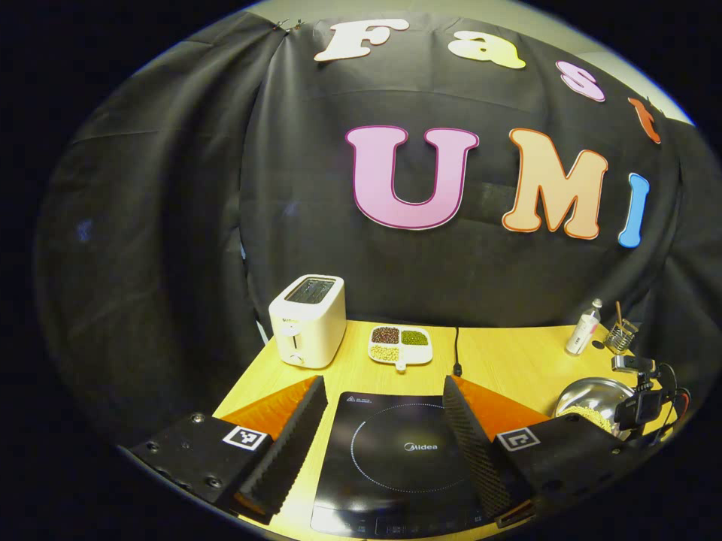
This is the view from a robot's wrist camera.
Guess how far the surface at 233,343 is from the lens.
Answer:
~72.6 centimeters
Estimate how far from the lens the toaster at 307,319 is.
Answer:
~43.3 centimeters
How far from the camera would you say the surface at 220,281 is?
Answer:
~65.0 centimeters
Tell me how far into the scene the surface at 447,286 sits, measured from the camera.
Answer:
~59.1 centimeters
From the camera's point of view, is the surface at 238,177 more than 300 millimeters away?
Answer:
yes
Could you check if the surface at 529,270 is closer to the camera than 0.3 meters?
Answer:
no
